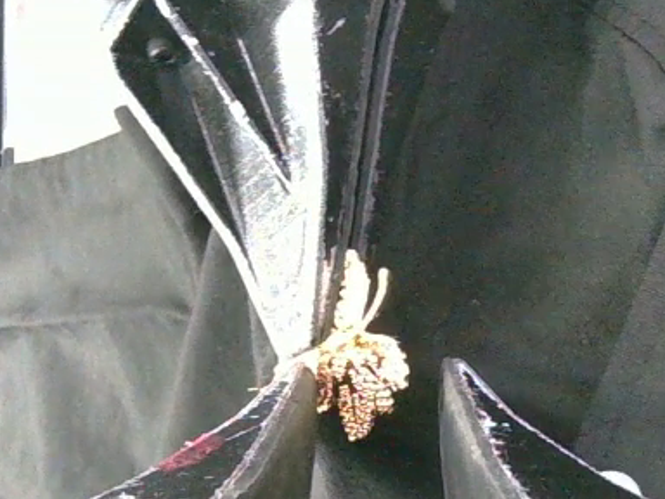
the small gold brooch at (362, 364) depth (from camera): 0.149 meters.
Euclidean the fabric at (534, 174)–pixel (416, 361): 0.057 meters.
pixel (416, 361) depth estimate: 0.174 meters.
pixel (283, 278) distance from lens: 0.143 meters.
